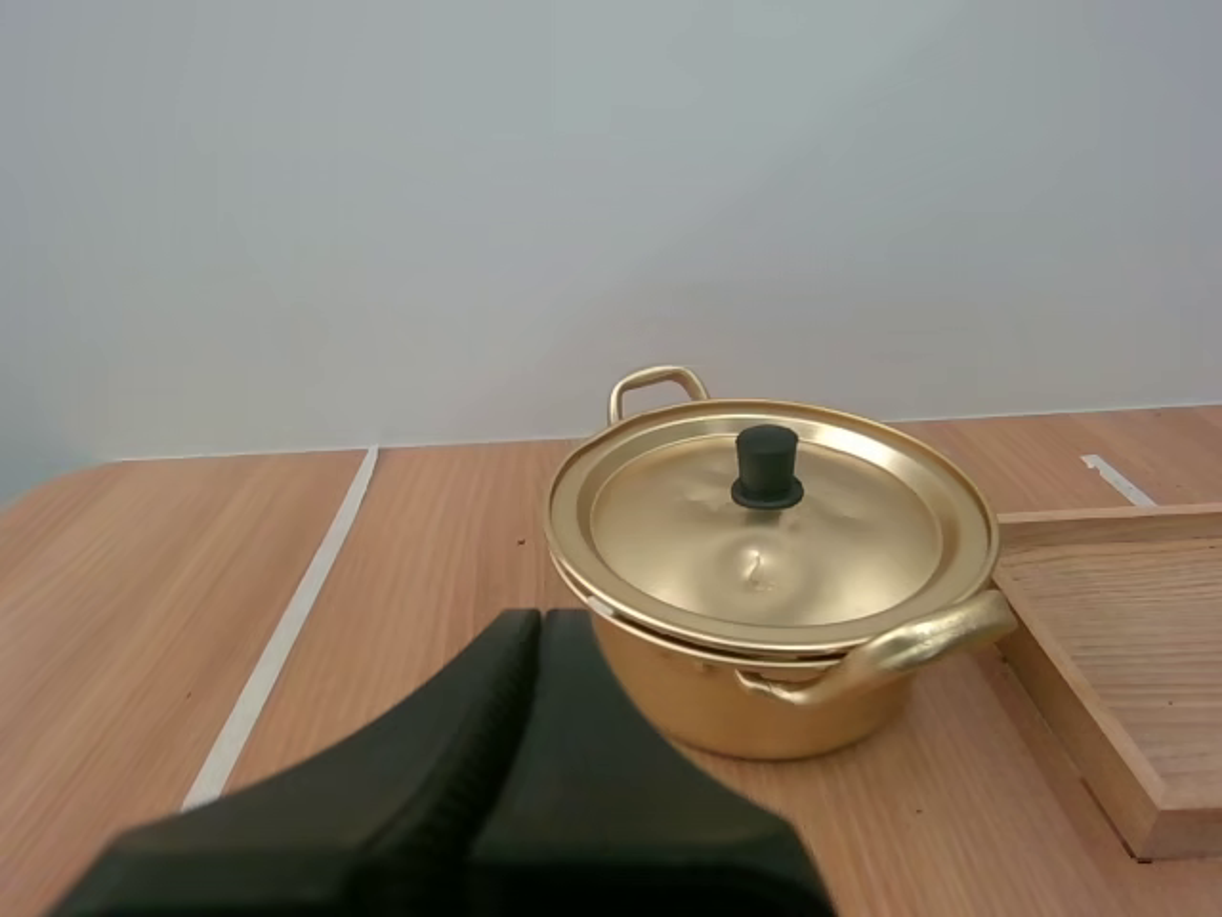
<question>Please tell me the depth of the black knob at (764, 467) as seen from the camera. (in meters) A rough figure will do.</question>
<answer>0.27 meters</answer>
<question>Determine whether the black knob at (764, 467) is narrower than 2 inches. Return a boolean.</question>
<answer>true</answer>
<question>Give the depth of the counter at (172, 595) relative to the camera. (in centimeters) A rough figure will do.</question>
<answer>37 centimeters</answer>
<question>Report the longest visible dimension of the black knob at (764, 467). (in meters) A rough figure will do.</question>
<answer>0.03 meters</answer>
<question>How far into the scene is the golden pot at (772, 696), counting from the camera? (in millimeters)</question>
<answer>229 millimeters</answer>
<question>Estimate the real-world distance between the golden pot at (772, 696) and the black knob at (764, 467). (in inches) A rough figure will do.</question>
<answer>3 inches</answer>
